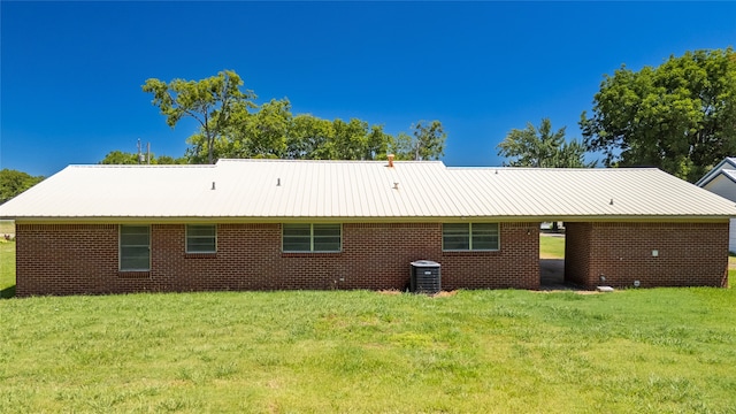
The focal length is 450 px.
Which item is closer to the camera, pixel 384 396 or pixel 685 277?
pixel 384 396

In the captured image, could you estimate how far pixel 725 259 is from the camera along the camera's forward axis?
12.9 metres

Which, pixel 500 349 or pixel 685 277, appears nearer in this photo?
pixel 500 349

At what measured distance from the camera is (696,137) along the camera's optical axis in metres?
33.0

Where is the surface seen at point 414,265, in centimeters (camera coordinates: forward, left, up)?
(1189, -123, -154)

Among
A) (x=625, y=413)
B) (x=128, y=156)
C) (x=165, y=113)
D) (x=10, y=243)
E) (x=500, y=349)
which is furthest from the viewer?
(x=128, y=156)

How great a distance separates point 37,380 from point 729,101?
127 feet

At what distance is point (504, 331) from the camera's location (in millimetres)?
8133

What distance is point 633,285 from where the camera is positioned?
13.0 meters

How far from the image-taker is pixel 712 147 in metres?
32.9

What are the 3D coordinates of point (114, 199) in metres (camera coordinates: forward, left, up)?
(12.53, 7.08, 0.21)

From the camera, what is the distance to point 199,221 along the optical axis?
11875mm

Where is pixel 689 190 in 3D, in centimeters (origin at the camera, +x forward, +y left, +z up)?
(1451, -1039, 54)

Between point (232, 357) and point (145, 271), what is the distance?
6.72 m

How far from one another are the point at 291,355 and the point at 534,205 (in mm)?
8988

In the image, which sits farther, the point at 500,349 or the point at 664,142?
the point at 664,142

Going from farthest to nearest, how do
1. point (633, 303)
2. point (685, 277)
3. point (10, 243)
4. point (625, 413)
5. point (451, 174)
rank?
point (10, 243), point (451, 174), point (685, 277), point (633, 303), point (625, 413)

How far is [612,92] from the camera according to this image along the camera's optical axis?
34.6 m

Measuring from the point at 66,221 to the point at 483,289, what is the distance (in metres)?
11.2

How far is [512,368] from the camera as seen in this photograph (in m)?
6.28

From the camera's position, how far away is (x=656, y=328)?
834 cm

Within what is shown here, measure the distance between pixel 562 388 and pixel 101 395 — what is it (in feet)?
18.4

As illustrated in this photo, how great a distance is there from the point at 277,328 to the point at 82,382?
10.6 ft
